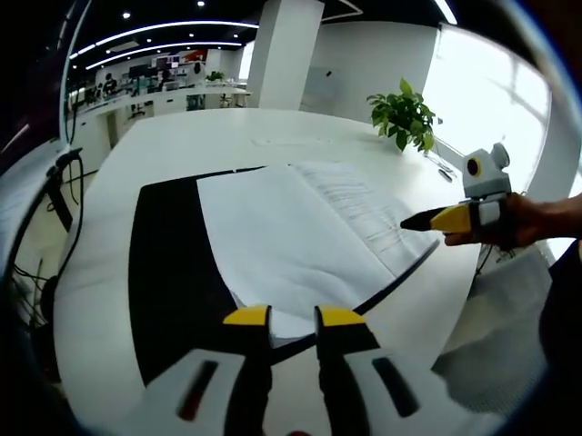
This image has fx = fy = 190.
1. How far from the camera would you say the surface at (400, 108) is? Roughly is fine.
Depth: 713 mm.
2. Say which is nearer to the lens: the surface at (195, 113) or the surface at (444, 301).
The surface at (444, 301) is nearer the lens.
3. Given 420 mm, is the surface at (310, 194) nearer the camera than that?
Yep.
